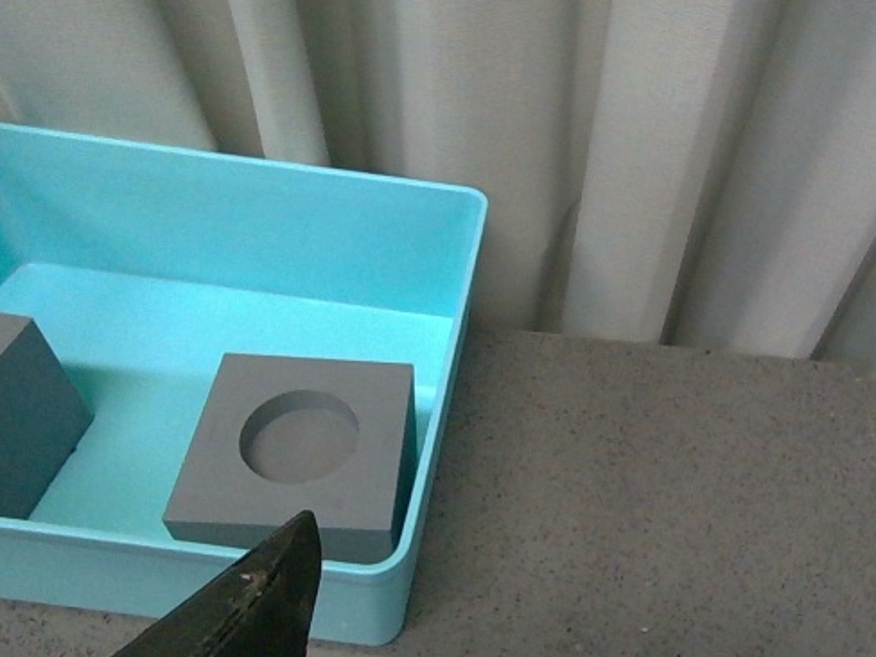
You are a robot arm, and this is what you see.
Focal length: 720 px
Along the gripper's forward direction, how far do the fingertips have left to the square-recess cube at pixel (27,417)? 0.211 m
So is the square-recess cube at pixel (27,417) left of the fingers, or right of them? left
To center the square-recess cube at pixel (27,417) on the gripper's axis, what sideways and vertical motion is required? left by 0.260 m, down by 0.123 m
